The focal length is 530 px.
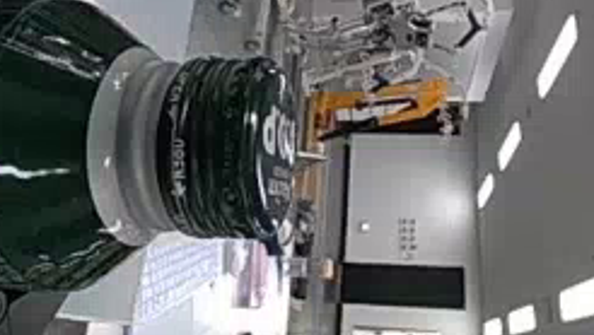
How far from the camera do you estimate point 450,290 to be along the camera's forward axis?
705.2 centimetres

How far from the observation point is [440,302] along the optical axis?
7050mm

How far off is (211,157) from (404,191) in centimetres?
745.6

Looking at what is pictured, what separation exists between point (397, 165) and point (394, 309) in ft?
6.54

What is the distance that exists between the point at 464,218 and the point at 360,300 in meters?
1.82

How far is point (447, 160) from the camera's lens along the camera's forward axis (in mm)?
7424

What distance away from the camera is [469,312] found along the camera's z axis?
22.972ft

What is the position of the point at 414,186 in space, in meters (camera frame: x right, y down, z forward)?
(1.653, 0.268, 7.382)

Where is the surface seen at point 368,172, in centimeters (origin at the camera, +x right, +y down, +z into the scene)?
(101.7, 6.4, 748.1)

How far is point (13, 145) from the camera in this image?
94mm

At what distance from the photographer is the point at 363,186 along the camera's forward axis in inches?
292.52

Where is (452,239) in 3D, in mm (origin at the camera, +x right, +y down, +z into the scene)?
(2131, 987, 7162)

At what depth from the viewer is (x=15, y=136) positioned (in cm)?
9.4

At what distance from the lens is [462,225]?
7.18 m

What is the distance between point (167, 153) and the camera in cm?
10.3

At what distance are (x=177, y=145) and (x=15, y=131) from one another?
0.03 m
